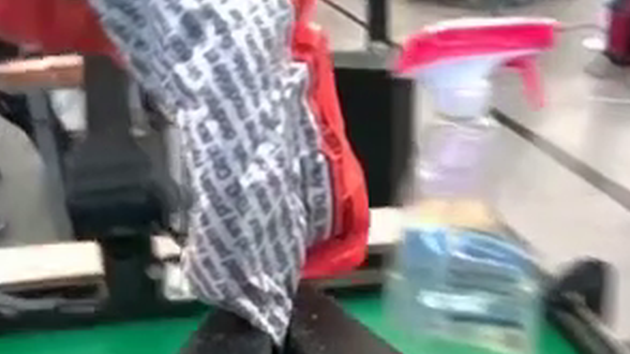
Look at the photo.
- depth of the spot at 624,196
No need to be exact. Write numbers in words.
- Nine feet.
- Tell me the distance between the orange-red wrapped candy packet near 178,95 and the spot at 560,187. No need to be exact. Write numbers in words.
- Ten feet.
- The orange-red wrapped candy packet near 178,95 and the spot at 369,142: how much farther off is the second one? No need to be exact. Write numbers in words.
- Eight feet.
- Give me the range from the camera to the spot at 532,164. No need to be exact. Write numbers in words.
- Ten feet.
